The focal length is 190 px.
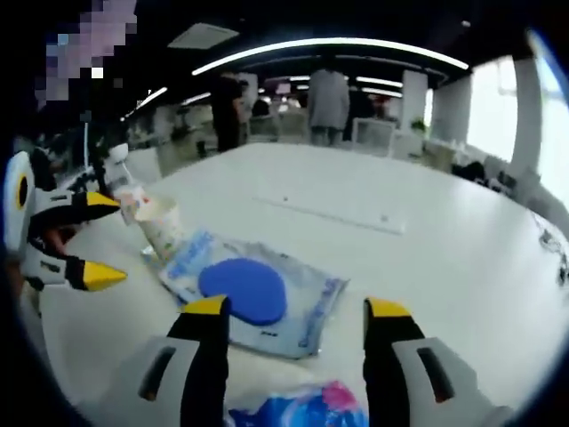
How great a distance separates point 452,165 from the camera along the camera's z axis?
1643 mm

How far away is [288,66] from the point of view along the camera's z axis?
149.23 inches

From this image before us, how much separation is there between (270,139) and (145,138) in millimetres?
3715

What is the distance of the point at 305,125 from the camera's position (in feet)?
6.798

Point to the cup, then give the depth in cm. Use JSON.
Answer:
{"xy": [161, 228], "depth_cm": 19.4}

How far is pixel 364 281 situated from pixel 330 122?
1860 mm

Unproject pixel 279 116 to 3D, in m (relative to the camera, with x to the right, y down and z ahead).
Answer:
(-0.177, -1.278, 2.168)

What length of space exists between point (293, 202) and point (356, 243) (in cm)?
16.0

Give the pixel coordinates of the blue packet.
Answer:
(294,409)

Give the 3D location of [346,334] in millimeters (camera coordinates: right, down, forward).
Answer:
(52, 115, 154)

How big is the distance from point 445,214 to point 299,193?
0.359 metres

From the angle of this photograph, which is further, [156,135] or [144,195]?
[156,135]

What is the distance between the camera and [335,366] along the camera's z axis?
0.126 meters

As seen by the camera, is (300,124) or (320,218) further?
(300,124)

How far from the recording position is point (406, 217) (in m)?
0.331

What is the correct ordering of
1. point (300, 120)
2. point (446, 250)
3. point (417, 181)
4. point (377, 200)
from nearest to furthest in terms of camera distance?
point (446, 250)
point (377, 200)
point (417, 181)
point (300, 120)

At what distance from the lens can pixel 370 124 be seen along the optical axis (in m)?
1.672

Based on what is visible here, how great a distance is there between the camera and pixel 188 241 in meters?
0.229

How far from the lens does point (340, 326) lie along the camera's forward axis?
0.530 ft
